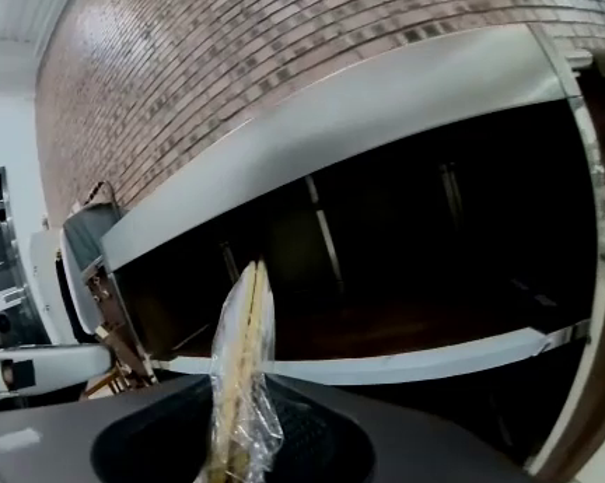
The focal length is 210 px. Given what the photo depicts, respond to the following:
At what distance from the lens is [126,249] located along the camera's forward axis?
0.973 ft

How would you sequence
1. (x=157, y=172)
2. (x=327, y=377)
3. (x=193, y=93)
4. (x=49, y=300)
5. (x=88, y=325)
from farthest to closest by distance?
(x=49, y=300), (x=157, y=172), (x=193, y=93), (x=88, y=325), (x=327, y=377)

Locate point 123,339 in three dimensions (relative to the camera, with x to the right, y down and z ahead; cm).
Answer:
(-41.7, 23.0, 35.1)

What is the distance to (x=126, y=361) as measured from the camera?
354 mm

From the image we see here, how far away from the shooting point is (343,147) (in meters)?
0.192

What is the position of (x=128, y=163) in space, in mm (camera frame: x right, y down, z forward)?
(-963, -502, 939)

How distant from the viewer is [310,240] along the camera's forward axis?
2.143 ft

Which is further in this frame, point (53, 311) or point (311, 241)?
point (53, 311)

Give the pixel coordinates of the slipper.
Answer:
(242, 350)

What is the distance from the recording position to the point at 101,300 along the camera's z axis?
404 mm

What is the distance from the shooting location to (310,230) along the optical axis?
649 mm

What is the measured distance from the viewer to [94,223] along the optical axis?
667 millimetres

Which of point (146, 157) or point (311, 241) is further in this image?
point (146, 157)

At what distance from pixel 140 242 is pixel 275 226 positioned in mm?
436

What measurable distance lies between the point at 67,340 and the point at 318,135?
254.8 centimetres

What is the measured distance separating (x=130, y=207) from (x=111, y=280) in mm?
946

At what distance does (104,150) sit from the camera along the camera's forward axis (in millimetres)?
988

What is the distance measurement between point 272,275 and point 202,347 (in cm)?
35.4
